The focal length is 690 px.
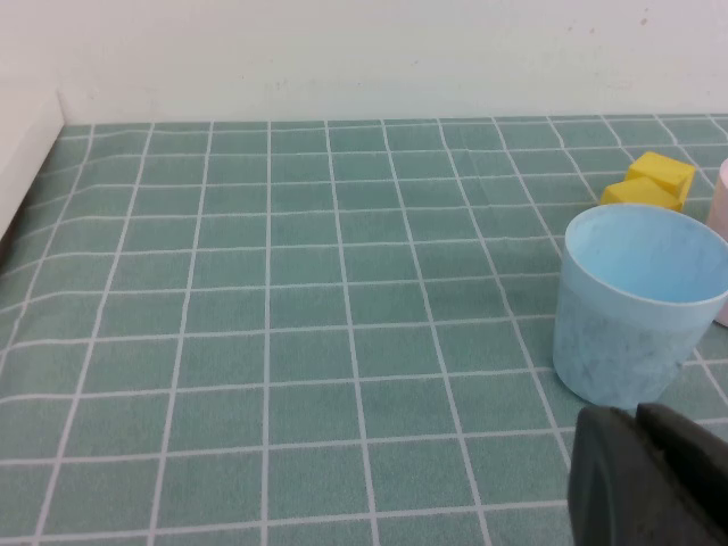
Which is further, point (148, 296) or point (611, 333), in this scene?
point (148, 296)

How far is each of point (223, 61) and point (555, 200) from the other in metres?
0.290

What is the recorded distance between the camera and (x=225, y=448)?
334mm

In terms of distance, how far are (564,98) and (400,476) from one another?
0.421 m

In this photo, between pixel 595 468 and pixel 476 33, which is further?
pixel 476 33

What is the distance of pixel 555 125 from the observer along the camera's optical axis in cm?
60.8

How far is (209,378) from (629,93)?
0.462 m

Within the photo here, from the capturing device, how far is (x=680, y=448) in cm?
9.8

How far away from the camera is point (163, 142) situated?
566mm

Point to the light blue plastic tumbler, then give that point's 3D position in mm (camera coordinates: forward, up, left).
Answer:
[636,306], at (313, -12, -122)

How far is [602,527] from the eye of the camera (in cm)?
9.8

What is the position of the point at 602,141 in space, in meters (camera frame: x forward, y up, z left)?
(0.588, 0.117, -0.200)

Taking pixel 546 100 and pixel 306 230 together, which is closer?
pixel 306 230

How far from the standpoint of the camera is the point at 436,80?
598 mm

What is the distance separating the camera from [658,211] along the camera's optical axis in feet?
1.164

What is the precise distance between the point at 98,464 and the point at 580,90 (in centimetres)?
49.8

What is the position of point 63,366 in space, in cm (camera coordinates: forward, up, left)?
(37.2, -4.6, 16.1)

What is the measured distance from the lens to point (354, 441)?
13.34 inches
